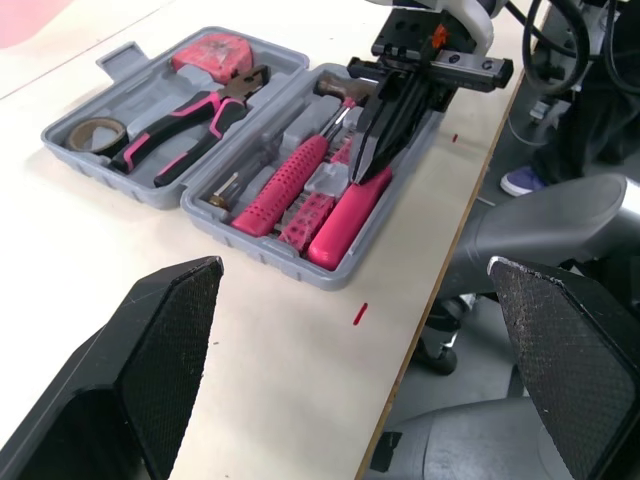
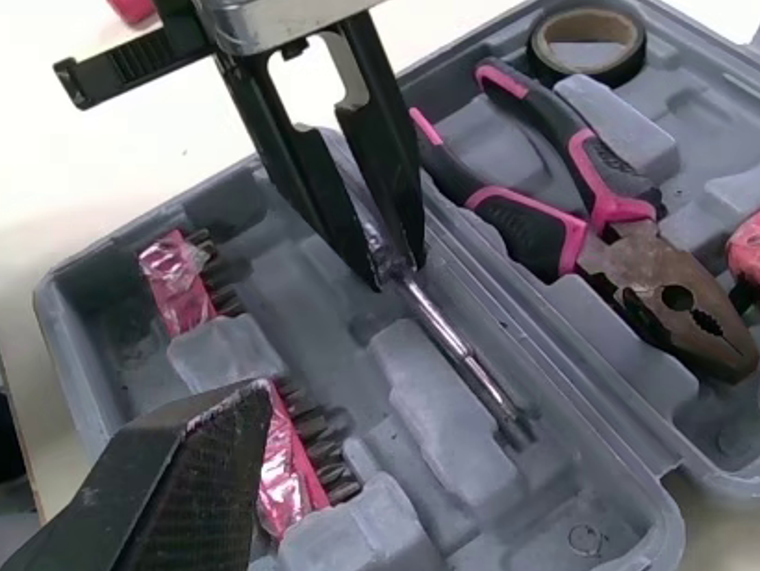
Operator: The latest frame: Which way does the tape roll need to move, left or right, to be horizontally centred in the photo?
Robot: left
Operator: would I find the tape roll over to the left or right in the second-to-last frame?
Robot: left
